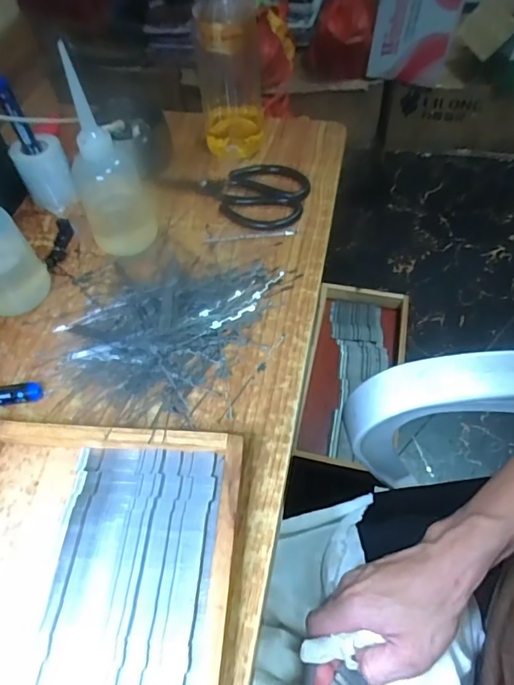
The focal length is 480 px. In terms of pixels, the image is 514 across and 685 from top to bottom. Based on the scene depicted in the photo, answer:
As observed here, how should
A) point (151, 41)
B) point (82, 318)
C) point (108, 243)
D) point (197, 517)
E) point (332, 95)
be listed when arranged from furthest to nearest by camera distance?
point (151, 41) → point (332, 95) → point (108, 243) → point (82, 318) → point (197, 517)

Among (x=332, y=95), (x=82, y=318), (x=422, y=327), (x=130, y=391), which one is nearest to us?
(x=130, y=391)

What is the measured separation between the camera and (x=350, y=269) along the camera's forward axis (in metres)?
1.517

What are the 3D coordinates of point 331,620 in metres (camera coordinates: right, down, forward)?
(0.060, 0.227, 0.390)

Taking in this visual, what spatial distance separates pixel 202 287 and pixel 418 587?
0.313m

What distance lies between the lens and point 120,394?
396 mm

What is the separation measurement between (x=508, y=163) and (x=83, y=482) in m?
2.006

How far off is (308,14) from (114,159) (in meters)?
1.927

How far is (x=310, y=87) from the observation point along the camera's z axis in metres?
1.745

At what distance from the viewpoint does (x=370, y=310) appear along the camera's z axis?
114.9cm

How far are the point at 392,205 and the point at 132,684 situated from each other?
168.1 centimetres

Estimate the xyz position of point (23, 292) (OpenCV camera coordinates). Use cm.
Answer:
(-21.9, -4.7, 44.7)

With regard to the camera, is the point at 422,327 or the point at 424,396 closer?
the point at 424,396

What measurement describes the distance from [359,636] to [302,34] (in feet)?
6.478

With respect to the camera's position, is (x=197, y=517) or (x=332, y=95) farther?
(x=332, y=95)

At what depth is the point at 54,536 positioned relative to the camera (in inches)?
12.88

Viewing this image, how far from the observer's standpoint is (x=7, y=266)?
16.91 inches

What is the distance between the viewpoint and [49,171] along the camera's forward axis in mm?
526

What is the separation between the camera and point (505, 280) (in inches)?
57.03

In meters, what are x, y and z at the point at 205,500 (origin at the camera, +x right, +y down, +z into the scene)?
(-0.036, 0.110, 0.332)

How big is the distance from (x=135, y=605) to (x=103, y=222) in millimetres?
343

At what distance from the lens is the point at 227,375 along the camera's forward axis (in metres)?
0.402

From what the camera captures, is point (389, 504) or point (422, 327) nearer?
point (389, 504)
